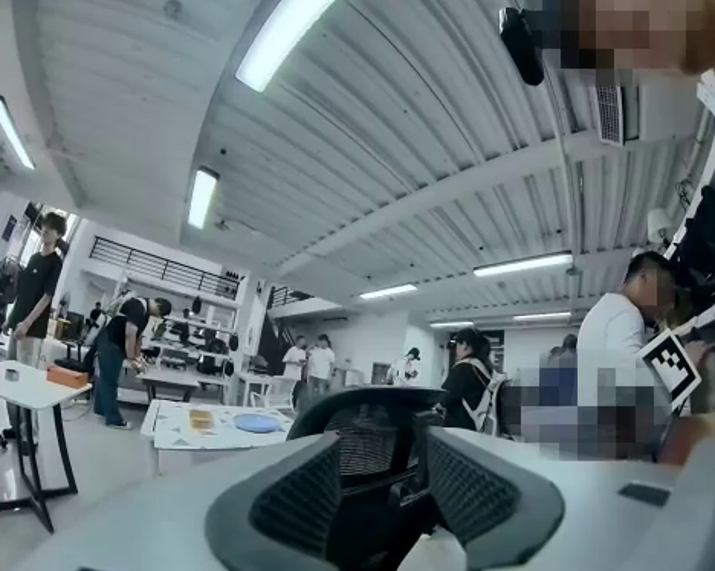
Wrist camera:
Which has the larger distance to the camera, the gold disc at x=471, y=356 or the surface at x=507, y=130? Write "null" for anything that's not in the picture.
null
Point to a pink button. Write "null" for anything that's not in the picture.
null
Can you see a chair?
yes
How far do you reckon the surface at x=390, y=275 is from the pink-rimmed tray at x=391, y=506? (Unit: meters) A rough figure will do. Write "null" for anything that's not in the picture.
null
